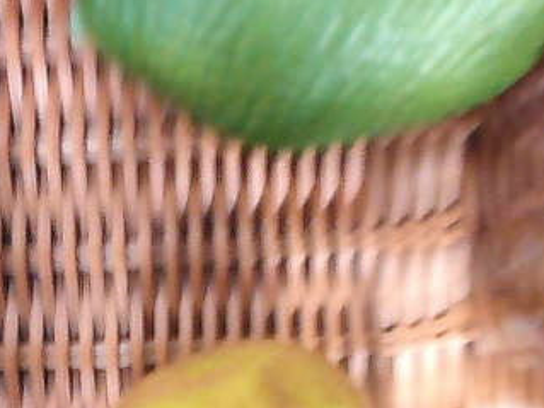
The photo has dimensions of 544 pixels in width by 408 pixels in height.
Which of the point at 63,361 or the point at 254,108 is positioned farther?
the point at 63,361

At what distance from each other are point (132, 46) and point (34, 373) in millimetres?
77

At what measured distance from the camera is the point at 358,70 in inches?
4.84

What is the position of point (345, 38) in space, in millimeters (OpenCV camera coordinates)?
(11, -25, 120)

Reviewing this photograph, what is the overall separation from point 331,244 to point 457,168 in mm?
31

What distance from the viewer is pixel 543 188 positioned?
5.79 inches

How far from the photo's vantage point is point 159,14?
12.5cm

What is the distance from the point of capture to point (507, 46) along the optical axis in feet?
0.417

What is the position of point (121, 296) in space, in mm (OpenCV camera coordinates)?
(-33, 20, 166)

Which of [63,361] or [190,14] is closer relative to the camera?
[190,14]

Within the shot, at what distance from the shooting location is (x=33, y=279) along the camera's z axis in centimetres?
16.8

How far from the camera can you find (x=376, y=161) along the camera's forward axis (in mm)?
169

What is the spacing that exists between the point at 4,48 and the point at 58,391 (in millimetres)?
76

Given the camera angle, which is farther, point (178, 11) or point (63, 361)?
point (63, 361)

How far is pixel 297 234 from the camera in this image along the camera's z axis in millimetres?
168

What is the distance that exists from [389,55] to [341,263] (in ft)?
0.193

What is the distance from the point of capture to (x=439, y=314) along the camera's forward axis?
16.9cm

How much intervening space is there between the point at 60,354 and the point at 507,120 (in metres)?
0.104

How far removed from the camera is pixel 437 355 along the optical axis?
0.169m

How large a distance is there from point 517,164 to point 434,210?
0.022m

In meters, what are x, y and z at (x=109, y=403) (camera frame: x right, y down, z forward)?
(-0.035, 0.044, 0.165)
